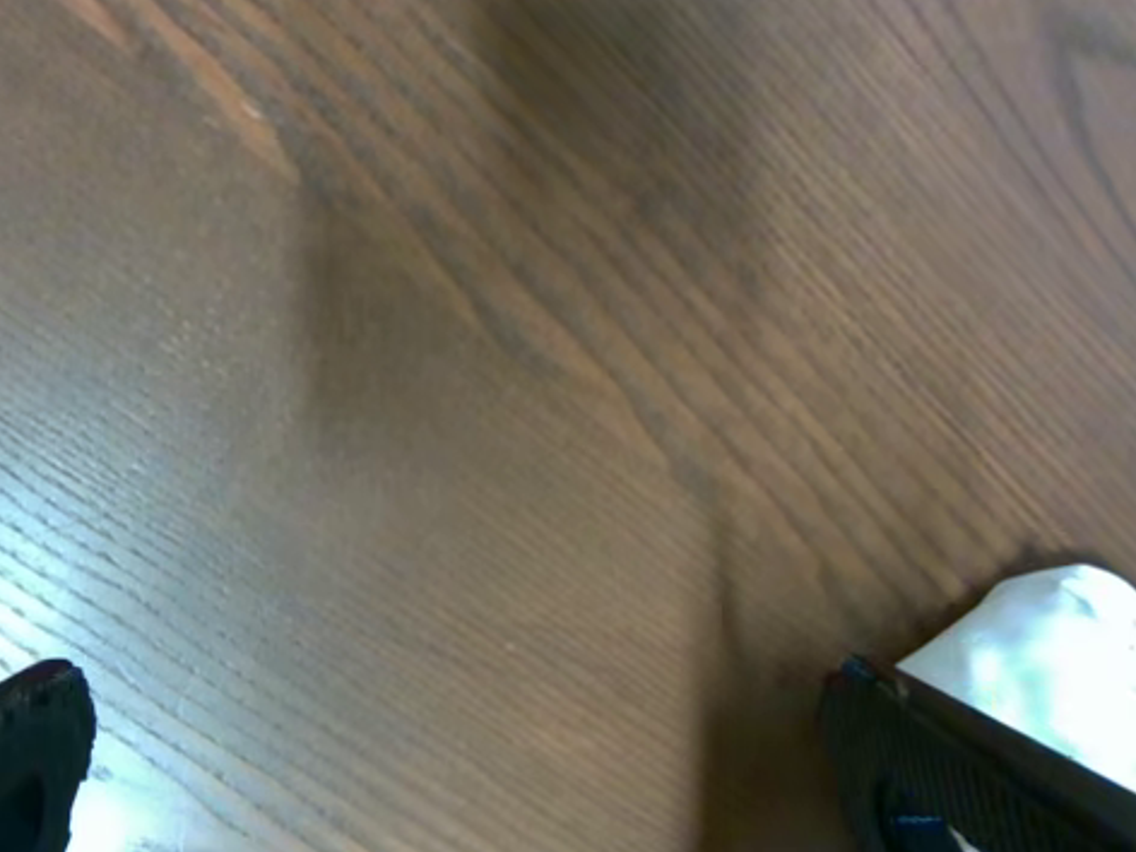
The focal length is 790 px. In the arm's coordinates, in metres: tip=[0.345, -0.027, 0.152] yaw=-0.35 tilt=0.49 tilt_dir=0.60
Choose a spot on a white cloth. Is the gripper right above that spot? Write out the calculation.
White cloth: pixel (1065, 658)
Where the gripper would land: (305, 498)
Error right in the picture ≈ 0.304 m
Error up in the picture ≈ -0.075 m
Picture right, in the arm's axes = (cos(yaw), sin(yaw)) = (cos(-0.35), sin(-0.35)) = (0.939, -0.343)
Picture up, in the arm's axes = (-sin(yaw), cos(yaw)) = (0.343, 0.939)
Move = error right × picture right + error up × picture up = 0.304 × (0.939, -0.343) + (-0.075) × (0.343, 0.939) = (0.260, -0.175) m
Goal = tip + move = (0.345, -0.027) + (0.260, -0.175) = (0.605, -0.202) m
Distance to move = √(0.260² + (-0.175)²) = 0.313 m
Lined up (within 0.02 m)? 0.313 ≥ 0.02, so no
